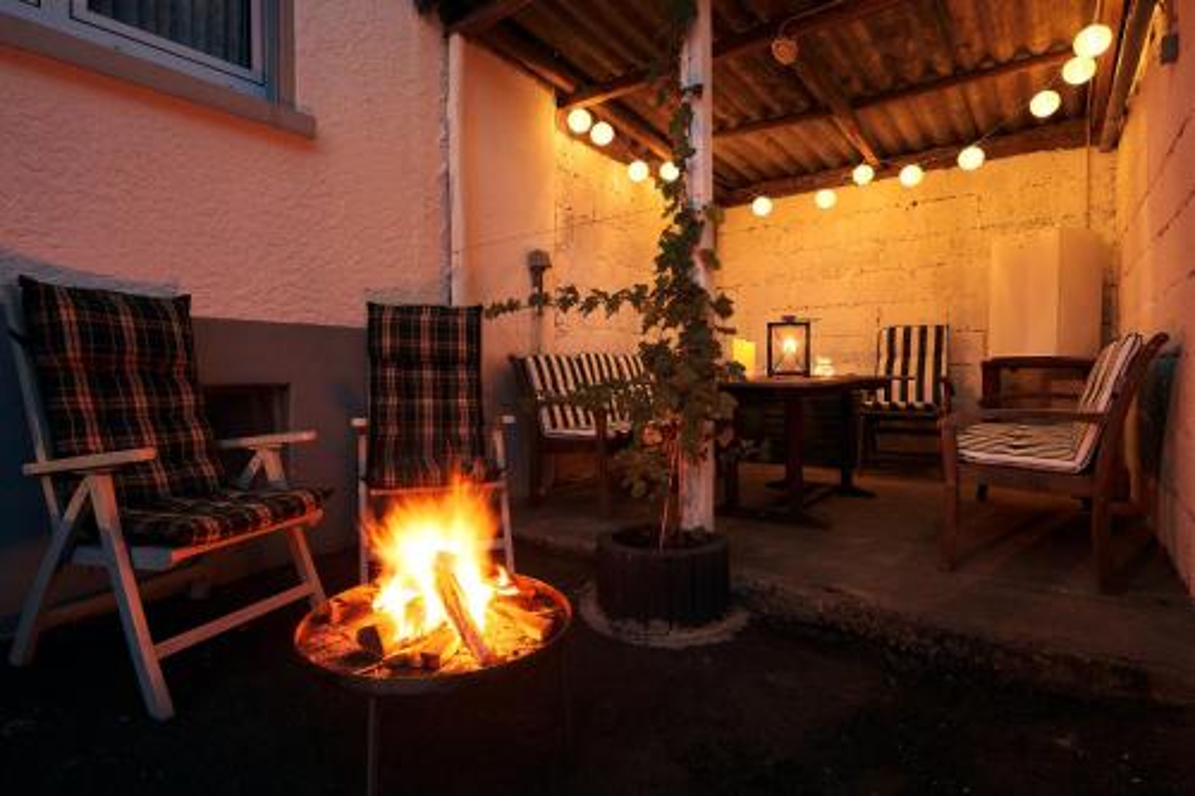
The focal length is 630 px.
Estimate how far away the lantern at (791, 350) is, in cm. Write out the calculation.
Opposite edges: (788, 316), (788, 376)
True size ≈ 38.4 cm
Apparent size = 376 − 316 = 60 px
Depth = focal length × true size ÷ apparent size = 630 × 38.4 ÷ 60 = 403.2 cm
